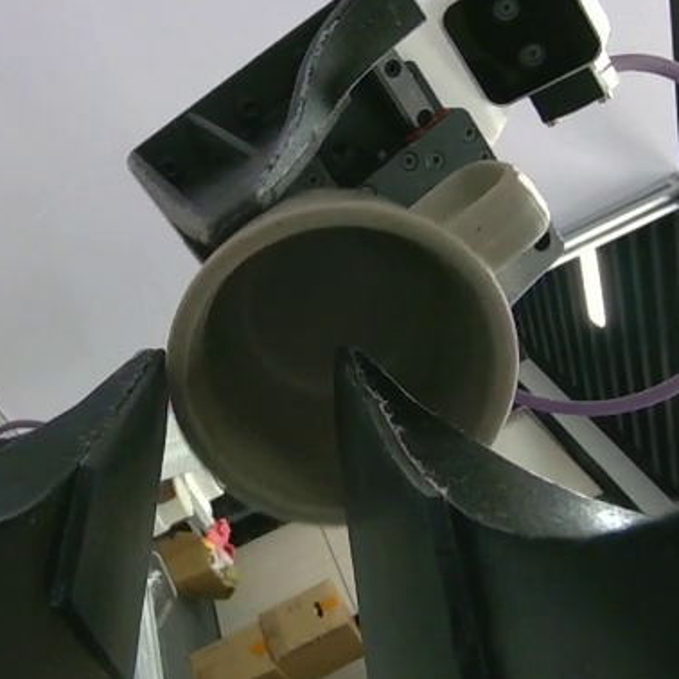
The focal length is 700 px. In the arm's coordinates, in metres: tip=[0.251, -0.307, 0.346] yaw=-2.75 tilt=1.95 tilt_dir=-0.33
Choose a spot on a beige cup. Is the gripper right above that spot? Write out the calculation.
Beige cup: pixel (335, 270)
Where the gripper would land: (197, 389)
Error right in the image ≈ -0.008 m (measured parallel to the ground, though from here the point appears right of the landing spot)
Error up in the image ≈ 0.020 m
Image right, in the arm's axes = (cos(yaw), sin(yaw)) = (cos(-2.75), sin(-2.75)) = (-0.924, -0.382)
Image up, in the arm's axes = (-sin(yaw), cos(yaw)) = (0.382, -0.924)
Move = error right × image right + error up × image up = -0.008 × (-0.924, -0.382) + 0.020 × (0.382, -0.924) = (0.015, -0.015) m
Target = tip + move = (0.251, -0.307) + (0.015, -0.015) = (0.266, -0.322) m
Distance to move = √(0.015² + (-0.015)²) = 0.021 m
Lined up (within 0.02 m)? 0.021 ≥ 0.02, so no
